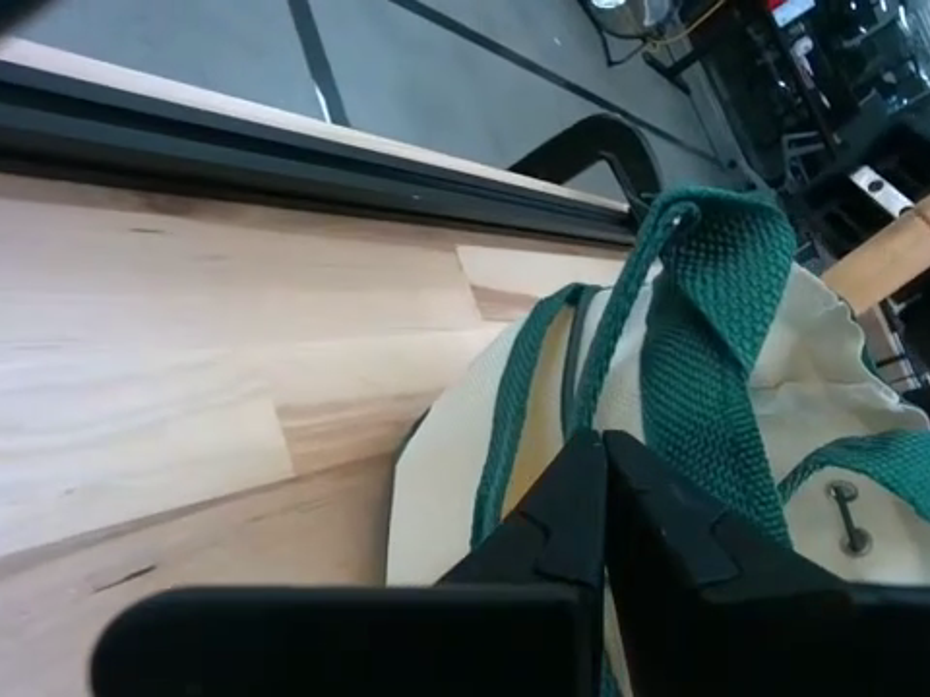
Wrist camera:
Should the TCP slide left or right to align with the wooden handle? right
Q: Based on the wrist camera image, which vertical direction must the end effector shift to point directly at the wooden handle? up
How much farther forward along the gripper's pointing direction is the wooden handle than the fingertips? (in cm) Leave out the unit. 9.4
